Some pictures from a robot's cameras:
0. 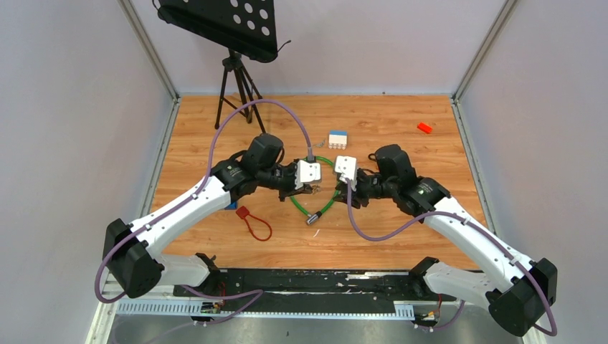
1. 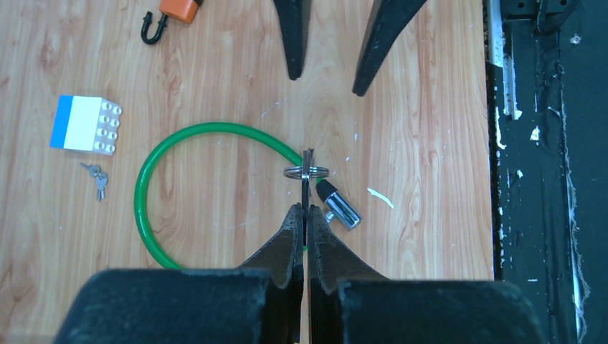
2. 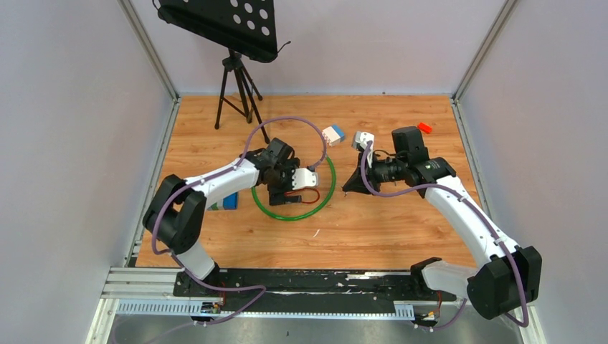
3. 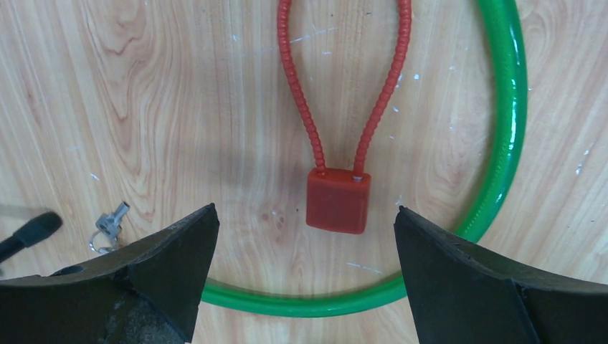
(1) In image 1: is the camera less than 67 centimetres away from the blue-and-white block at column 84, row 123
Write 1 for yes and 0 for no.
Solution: 1
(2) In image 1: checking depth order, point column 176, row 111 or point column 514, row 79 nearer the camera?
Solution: point column 514, row 79
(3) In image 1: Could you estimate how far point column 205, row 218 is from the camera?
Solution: 35.7 centimetres
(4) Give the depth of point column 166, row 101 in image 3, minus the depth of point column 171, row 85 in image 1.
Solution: -20.1 centimetres
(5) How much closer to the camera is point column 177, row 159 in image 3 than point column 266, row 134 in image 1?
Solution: 14.9 centimetres
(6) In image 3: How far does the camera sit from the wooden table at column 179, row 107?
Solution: 18.2 centimetres
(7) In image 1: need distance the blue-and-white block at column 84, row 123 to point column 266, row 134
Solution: 21.6 centimetres
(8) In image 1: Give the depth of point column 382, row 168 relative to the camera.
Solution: 33.4 centimetres
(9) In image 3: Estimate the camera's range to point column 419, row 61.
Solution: 14.4 centimetres
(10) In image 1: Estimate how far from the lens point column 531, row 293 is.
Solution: 29.9 centimetres
